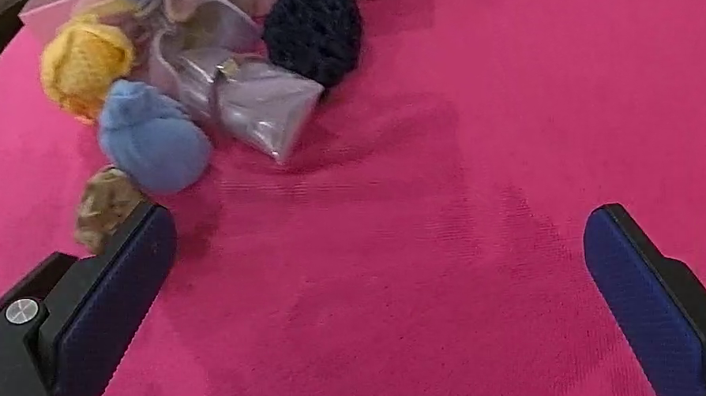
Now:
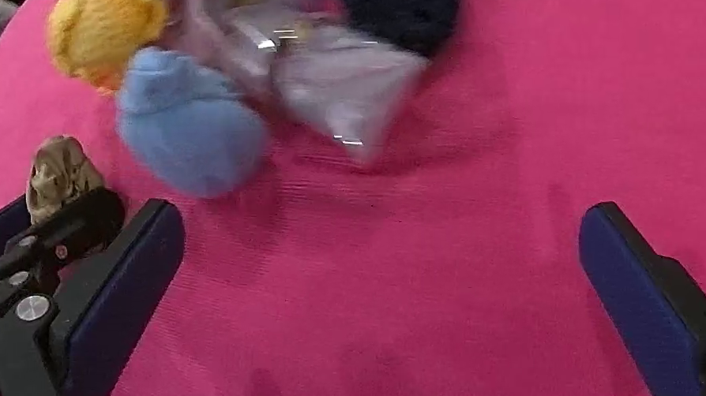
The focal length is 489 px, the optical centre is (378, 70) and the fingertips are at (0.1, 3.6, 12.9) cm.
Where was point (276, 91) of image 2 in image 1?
[217, 112]
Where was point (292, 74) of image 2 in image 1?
[228, 98]
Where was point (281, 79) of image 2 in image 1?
[220, 103]
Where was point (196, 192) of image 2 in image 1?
[158, 189]
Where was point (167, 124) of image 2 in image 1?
[136, 135]
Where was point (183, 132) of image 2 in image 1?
[148, 142]
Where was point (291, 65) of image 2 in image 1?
[227, 92]
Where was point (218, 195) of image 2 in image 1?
[174, 191]
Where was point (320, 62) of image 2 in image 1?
[248, 89]
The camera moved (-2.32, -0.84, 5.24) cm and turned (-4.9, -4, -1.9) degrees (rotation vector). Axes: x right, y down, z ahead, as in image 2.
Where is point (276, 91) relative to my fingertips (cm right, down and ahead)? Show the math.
Match in image 1: (217, 112)
Lens distortion: too large to triangulate
Depth ≈ 16.5 cm
Right of the camera = (x - centre x) * depth / focal length = (276 - 378) * 16.5 / 489 = -3.4 cm
Down from the camera = (y - centre y) * depth / focal length = (91 - 70) * 16.5 / 489 = 0.7 cm
Offset = (right, down, depth) - fingertips = (-3.4, 0.7, 16.5) - (0.1, 3.6, 12.9) = (-3.5, -2.9, 3.6) cm
Is that point where the fingertips would close? no
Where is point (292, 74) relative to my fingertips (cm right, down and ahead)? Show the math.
Match in image 1: (228, 98)
Lens distortion: too large to triangulate
Depth ≈ 16.0 cm
Right of the camera = (x - centre x) * depth / focal length = (292 - 378) * 16.0 / 489 = -2.8 cm
Down from the camera = (y - centre y) * depth / focal length = (74 - 70) * 16.0 / 489 = 0.1 cm
Offset = (right, down, depth) - fingertips = (-2.8, 0.1, 16.0) - (0.1, 3.6, 12.9) = (-2.9, -3.5, 3.1) cm
Is that point where the fingertips would close? no
